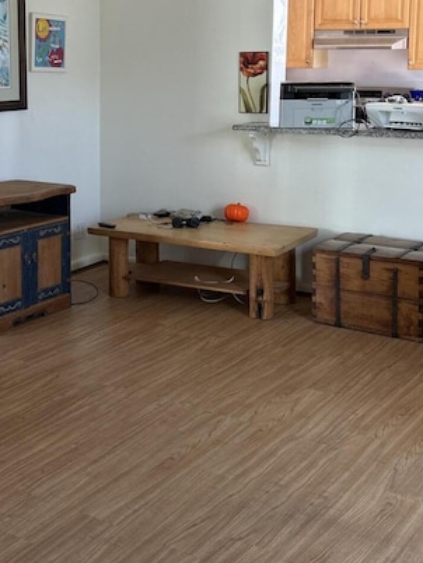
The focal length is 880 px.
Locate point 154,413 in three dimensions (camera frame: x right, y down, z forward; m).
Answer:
(-0.24, 0.53, 3.68)

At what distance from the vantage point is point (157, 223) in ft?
17.6

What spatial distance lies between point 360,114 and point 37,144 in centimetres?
254

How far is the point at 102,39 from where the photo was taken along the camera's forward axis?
19.1 ft

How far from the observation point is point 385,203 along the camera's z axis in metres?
5.11

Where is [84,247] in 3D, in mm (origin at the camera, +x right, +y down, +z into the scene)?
(-875, -236, 6068)

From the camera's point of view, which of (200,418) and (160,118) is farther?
(160,118)

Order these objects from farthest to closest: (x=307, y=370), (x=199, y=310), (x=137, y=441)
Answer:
(x=199, y=310), (x=307, y=370), (x=137, y=441)

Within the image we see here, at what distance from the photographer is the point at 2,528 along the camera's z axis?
281 centimetres

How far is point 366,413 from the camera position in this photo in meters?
3.75

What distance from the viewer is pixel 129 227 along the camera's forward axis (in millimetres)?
5246

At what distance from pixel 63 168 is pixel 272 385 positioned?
2379mm

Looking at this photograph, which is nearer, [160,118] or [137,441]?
[137,441]

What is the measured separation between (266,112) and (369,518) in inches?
117

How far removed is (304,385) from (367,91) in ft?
12.0

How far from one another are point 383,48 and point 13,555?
17.8ft

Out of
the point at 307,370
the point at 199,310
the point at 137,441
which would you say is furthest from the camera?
the point at 199,310

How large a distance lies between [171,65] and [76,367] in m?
2.33

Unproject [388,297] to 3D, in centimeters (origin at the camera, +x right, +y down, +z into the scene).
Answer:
(90, 7, 465)

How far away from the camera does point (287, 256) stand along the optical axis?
519 cm

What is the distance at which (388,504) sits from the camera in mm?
3047

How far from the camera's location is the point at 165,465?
10.6 ft
